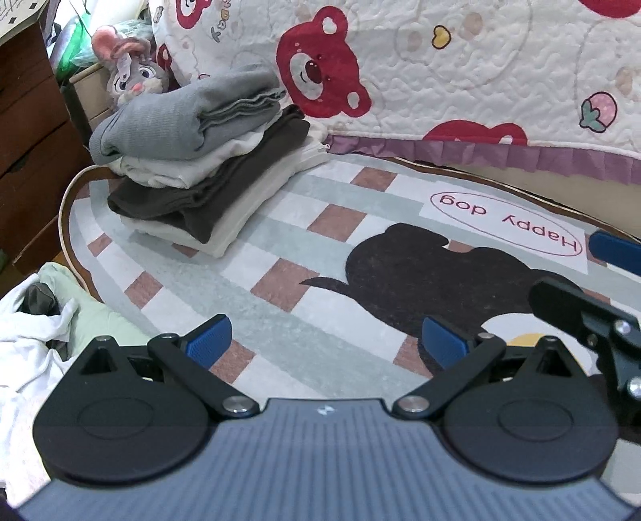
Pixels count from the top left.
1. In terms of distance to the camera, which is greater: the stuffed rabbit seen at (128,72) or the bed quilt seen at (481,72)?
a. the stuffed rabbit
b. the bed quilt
a
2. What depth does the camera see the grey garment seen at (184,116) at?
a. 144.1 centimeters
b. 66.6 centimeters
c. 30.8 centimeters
c
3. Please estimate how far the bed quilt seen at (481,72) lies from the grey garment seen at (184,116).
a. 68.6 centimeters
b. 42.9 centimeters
b
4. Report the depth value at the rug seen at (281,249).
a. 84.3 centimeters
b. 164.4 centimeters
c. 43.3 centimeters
c
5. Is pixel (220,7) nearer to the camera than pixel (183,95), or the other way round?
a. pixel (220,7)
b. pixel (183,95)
b
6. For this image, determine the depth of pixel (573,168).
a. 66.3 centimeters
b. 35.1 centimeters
b
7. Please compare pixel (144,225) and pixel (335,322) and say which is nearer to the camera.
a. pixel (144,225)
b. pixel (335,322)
b
